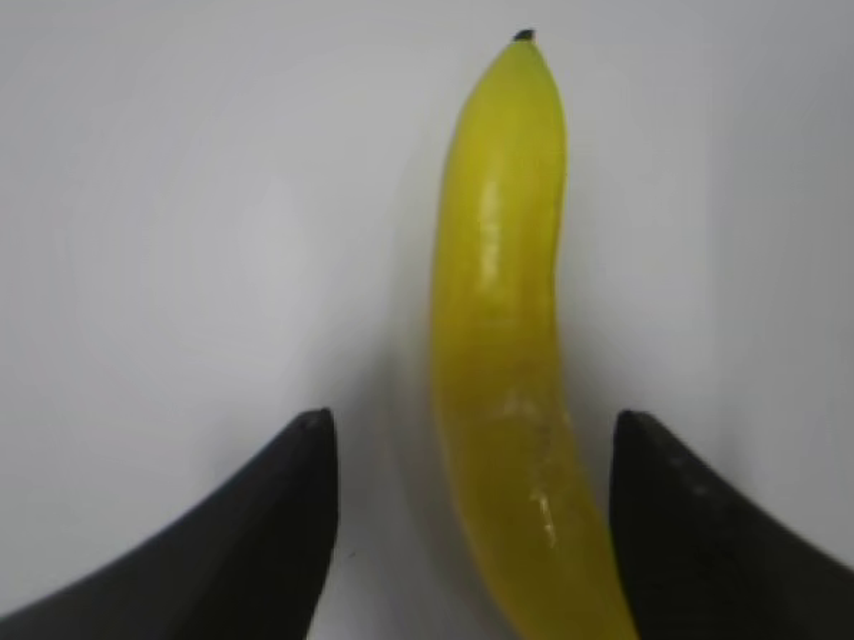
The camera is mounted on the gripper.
1. Tell the distance of the fingers tips to the banana at (500, 309). Answer in a sentence.
It measures 3.7 cm.
